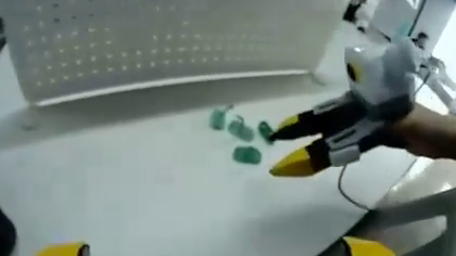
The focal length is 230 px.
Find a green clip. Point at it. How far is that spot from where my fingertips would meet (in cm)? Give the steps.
Where the fingertips would meet: at (207, 226), depth ≈ 12.4 cm
Green clip: at (243, 154), depth ≈ 35.6 cm
Ahead = object depth - fingertip depth = 35.6 - 12.4 = 23.2 cm
Right of the fingertips ≈ 5.2 cm
Down from the fingertips ≈ -2.3 cm
Total distance = sqrt(ahead^2 + right^2 + down^2) = sqrt(23.2^2 + 5.2^2 + (-2.3)^2) = 23.9 cm
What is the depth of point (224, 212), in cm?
28.9
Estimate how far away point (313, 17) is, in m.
0.457
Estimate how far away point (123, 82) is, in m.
0.393
